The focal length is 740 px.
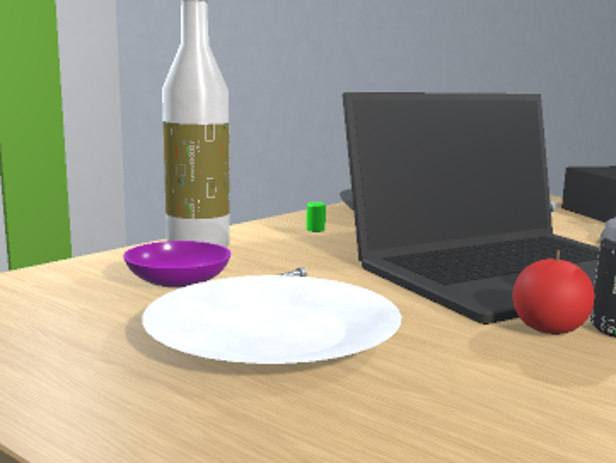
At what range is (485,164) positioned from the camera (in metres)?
0.923

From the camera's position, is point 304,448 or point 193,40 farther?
point 193,40

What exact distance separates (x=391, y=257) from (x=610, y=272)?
26.9 centimetres

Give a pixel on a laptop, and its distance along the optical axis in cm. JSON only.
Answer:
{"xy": [454, 195], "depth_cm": 89.7}

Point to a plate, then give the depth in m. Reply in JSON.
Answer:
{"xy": [272, 320], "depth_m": 0.657}

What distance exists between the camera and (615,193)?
108.2 cm

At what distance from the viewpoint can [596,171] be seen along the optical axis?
1.149m

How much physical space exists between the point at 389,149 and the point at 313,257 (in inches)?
6.12

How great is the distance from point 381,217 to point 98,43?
1757 millimetres

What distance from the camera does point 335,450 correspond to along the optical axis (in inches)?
17.67

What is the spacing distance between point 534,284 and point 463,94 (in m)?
0.359

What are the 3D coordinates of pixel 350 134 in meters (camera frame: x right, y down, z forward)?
(0.048, -0.109, 0.829)

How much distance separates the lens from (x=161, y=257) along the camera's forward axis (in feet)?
2.657

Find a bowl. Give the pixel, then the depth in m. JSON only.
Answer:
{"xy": [176, 258], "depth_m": 0.814}

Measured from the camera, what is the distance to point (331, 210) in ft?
3.746

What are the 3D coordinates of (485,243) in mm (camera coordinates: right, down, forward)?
(223, 15, 914)

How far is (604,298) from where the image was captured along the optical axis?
63.5cm

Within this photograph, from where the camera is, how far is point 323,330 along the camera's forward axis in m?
0.634
